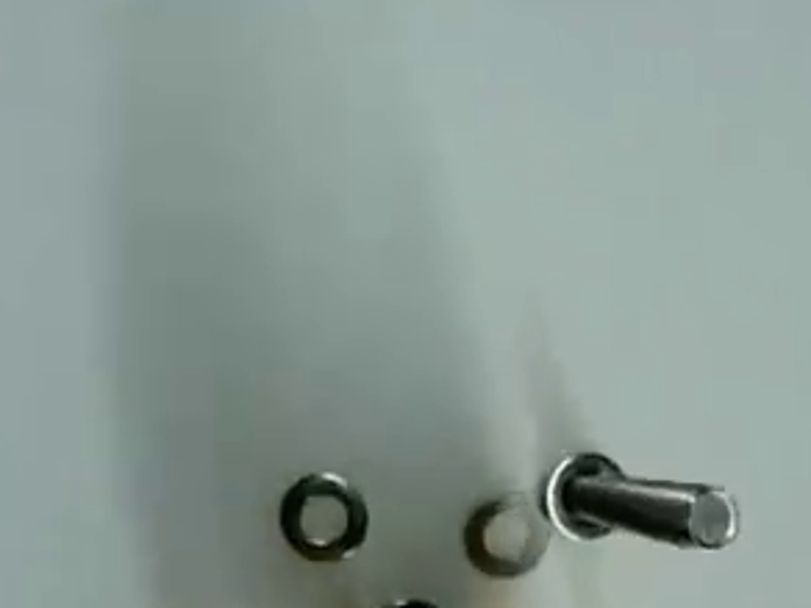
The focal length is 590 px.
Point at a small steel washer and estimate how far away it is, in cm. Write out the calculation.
Pixel: (320, 484)
Edges: (279, 516), (368, 516)
Size in the image = 368 - 279 = 89 px
Actual size ≈ 1.9 cm
Depth = focal length · actual size / size in the image = 590 · 1.9 / 89 = 12.6 cm
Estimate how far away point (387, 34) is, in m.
0.14
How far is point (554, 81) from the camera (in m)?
0.14
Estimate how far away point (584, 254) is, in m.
0.13
